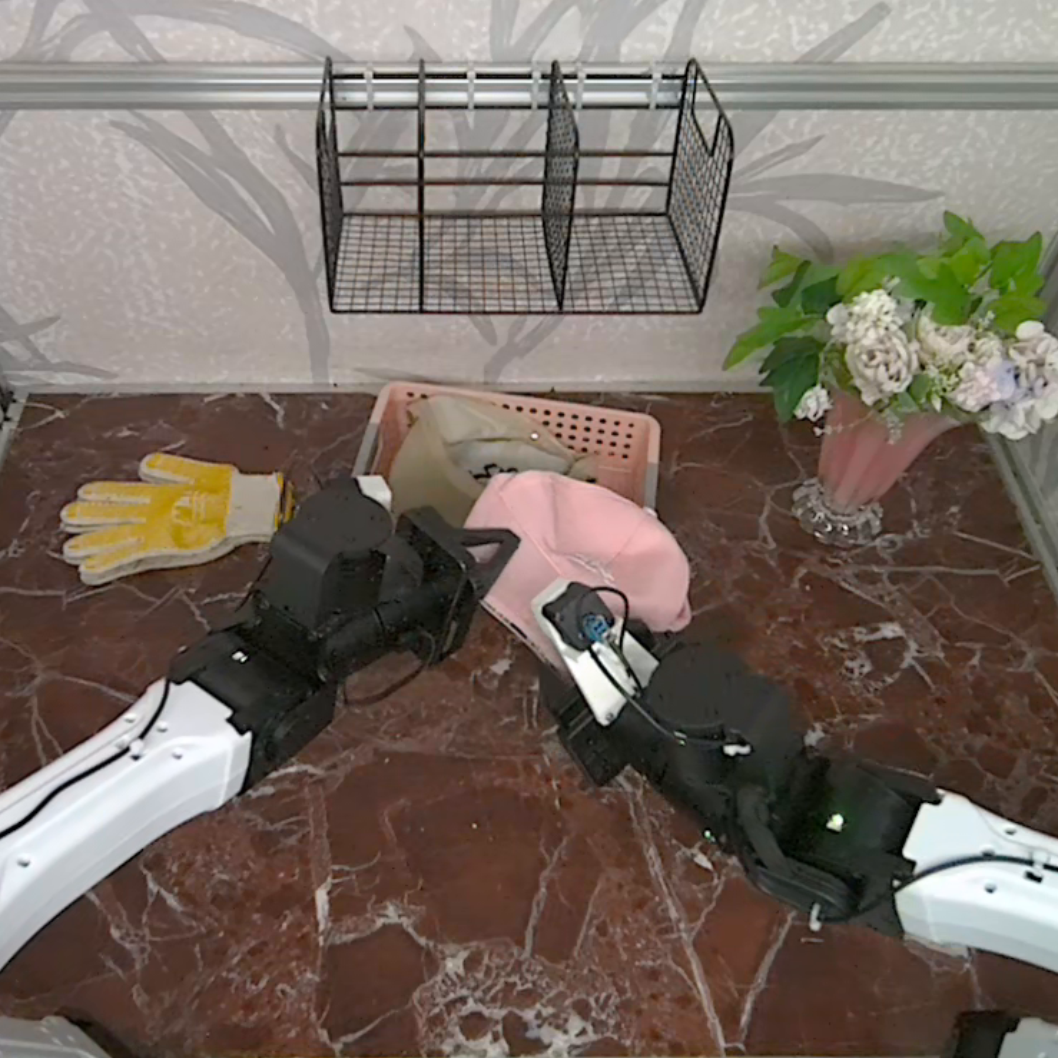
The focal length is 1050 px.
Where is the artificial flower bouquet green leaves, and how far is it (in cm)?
(884, 335), 85.5 cm
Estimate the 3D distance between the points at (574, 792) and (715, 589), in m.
0.266
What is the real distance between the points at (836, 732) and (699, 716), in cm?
47.2
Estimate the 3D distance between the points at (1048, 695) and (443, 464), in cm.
61.0
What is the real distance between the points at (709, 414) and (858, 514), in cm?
21.8
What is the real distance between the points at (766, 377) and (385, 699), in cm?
45.7
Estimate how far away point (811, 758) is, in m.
0.611
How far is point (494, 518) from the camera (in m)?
0.806
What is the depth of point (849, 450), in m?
0.998
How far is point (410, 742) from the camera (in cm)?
95.6
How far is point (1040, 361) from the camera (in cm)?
84.6
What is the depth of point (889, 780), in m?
0.572
